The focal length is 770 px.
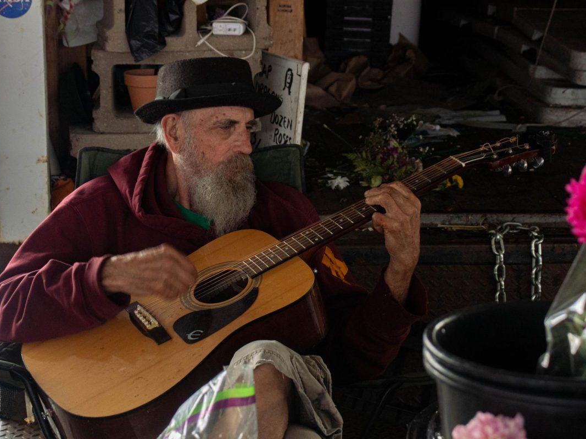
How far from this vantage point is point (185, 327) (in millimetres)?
2489

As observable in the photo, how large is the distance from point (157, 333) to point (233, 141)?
2.79 feet

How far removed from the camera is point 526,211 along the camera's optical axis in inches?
166

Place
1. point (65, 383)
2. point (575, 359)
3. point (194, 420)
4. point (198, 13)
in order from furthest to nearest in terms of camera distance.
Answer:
point (198, 13) → point (65, 383) → point (194, 420) → point (575, 359)

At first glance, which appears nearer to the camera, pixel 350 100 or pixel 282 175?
pixel 282 175

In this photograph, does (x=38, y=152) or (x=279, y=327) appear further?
(x=38, y=152)

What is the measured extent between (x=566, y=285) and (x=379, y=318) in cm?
142

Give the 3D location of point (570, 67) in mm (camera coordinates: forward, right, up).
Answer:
(6017, 2175, 1188)

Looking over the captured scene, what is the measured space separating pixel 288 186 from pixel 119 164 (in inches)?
27.1

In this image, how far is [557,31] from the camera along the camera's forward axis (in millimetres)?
6800

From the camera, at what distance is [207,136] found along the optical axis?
9.72 ft

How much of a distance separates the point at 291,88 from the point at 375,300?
1.79 metres

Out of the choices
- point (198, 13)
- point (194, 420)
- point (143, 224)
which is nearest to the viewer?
point (194, 420)

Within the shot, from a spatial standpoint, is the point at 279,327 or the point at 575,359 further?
the point at 279,327

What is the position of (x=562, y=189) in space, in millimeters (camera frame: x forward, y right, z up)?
(4595, 1608, 182)

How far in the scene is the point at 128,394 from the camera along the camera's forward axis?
229 centimetres

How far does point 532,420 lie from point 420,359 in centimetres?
274

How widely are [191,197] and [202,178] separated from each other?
97 mm

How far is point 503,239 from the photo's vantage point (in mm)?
3812

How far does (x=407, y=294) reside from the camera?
272 centimetres

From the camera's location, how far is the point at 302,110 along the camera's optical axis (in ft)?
13.6

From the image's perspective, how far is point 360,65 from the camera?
8.00 metres

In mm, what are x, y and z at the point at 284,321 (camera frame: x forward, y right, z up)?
(2497, -27, -331)
